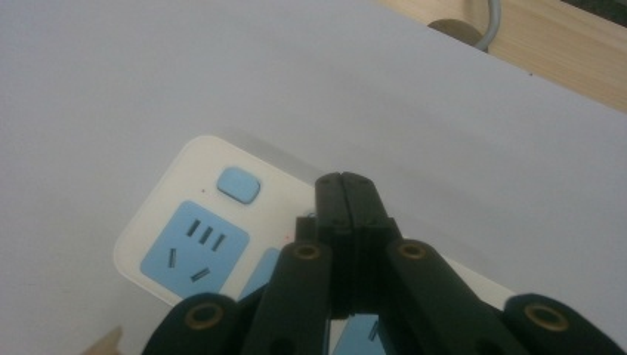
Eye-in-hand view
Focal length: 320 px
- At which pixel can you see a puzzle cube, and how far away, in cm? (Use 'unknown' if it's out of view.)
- unknown
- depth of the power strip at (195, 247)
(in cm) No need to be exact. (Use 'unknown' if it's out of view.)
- 13 cm.
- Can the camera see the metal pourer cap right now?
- No.
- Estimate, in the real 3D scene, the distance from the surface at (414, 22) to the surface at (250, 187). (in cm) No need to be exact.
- 16 cm.
